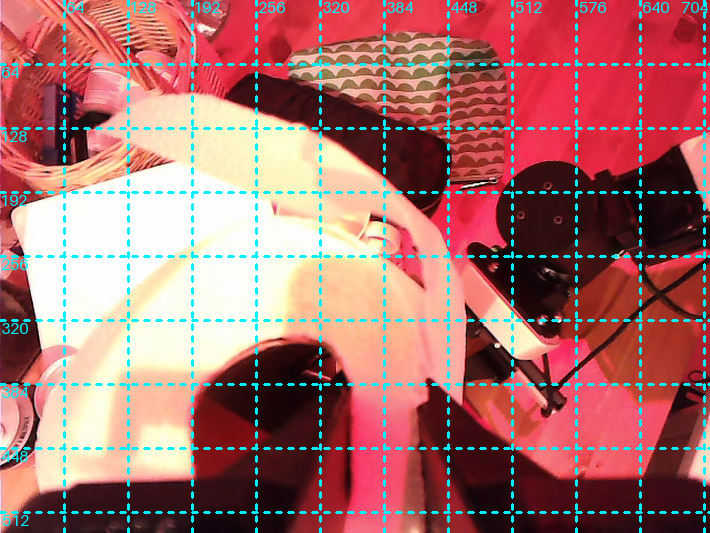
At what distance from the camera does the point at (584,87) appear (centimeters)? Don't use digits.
fifty-four centimetres
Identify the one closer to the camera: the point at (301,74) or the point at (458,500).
the point at (458,500)
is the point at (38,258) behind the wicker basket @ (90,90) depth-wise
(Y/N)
N
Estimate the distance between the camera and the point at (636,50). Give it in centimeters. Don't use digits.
fifty-five centimetres
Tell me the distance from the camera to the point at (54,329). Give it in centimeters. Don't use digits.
forty-three centimetres
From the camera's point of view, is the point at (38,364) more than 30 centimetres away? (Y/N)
Y
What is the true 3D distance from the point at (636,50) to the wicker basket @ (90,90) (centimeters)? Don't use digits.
fifty-eight centimetres
